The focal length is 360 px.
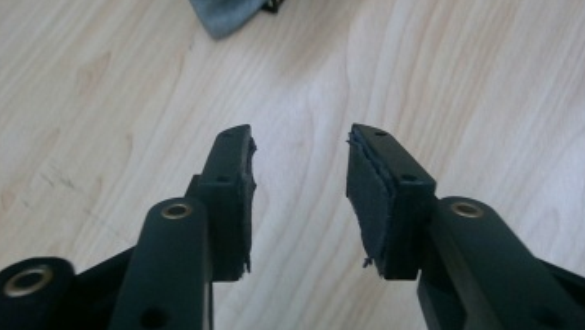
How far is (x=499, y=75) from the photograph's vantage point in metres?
0.19

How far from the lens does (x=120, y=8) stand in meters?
0.27

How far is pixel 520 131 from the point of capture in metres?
0.18

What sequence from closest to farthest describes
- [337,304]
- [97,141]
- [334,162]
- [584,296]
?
[584,296], [337,304], [334,162], [97,141]

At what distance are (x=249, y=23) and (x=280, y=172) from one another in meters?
0.11

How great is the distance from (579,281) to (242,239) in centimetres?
6.7

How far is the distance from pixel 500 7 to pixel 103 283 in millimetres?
235

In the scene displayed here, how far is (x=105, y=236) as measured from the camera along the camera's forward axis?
0.21 m

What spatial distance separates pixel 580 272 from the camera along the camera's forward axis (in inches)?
6.16

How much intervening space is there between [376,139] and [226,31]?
6.85 inches

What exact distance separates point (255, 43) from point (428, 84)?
111 millimetres

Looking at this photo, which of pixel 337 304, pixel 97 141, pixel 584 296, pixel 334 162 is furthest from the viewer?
pixel 97 141

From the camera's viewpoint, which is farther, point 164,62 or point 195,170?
point 164,62

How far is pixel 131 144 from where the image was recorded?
0.741ft

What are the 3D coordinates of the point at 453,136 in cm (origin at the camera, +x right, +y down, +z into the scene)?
(8.3, -1.5, 18.6)

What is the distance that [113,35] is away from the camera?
263 mm

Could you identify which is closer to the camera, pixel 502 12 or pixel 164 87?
pixel 502 12

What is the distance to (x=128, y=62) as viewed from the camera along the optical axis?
0.822 ft

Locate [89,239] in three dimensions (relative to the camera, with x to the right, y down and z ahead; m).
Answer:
(-0.124, 0.045, 0.209)

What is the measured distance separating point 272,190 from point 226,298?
2.40 inches

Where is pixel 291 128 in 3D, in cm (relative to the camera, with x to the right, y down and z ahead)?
(-0.1, -2.1, 20.6)

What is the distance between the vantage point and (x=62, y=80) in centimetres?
25.9

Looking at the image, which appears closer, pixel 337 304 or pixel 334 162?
pixel 337 304
